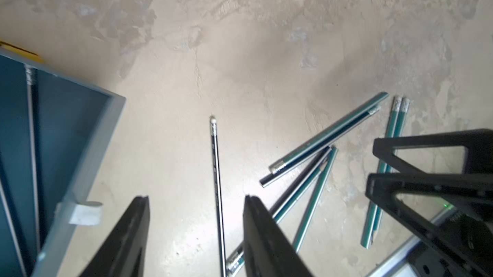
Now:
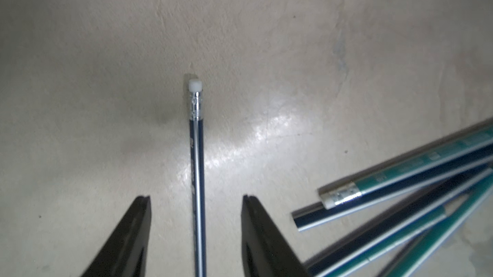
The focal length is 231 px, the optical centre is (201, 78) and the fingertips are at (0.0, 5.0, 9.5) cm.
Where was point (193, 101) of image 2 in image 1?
[212, 127]
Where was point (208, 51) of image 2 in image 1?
[217, 107]
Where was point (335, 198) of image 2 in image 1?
[276, 168]
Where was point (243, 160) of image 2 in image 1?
[235, 154]
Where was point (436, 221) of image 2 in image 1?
[318, 175]
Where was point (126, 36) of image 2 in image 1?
[185, 102]
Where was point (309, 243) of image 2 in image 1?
[269, 194]
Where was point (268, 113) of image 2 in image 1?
[243, 131]
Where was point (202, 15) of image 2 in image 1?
[214, 93]
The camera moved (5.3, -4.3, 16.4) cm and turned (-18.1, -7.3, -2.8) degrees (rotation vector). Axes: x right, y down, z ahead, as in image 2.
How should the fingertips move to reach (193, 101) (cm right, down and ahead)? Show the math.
Same point in image 1: (212, 127)
Lens distortion: small
With the camera's turn undone = (212, 127) rotated by (18.1, 7.3, 2.8) degrees = (241, 55)
Shift in x = 241 - 193 = 48 px
Pixels from centre = 241 - 201 = 40 px
Depth = (focal length * move right - pixels from centre * move ahead) / shift = (231 * 5.3 - 40 * 16.4) / 48 = (1224.3 - 656) / 48 = 568.3 / 48 = 11.8 cm
Right of the camera = (x - centre x) * depth / focal length = (193 - 201) * 11.8 / 231 = -0.4 cm
Down from the camera = (y - centre y) * depth / focal length = (101 - 78) * 11.8 / 231 = 1.2 cm
From the fingertips = (right, down, depth) - fingertips = (-0.4, 1.2, 11.8) - (0.0, 5.0, 9.5) = (-0.4, -3.8, 2.3) cm
Between the fingers? no
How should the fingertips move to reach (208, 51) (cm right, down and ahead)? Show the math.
Same point in image 1: (217, 107)
Lens distortion: small
With the camera's turn undone = (217, 107) rotated by (18.1, 7.3, 2.8) degrees = (248, 35)
Shift in x = 248 - 208 = 40 px
Pixels from centre = 248 - 201 = 47 px
Depth = (focal length * move right - pixels from centre * move ahead) / shift = (231 * 5.3 - 47 * 16.4) / 40 = (1224.3 - 770.8) / 40 = 453.5 / 40 = 11.3 cm
Right of the camera = (x - centre x) * depth / focal length = (208 - 201) * 11.3 / 231 = 0.3 cm
Down from the camera = (y - centre y) * depth / focal length = (51 - 78) * 11.3 / 231 = -1.3 cm
From the fingertips = (right, down, depth) - fingertips = (0.3, -1.3, 11.3) - (0.0, 5.0, 9.5) = (0.3, -6.3, 1.8) cm
Between the fingers? no
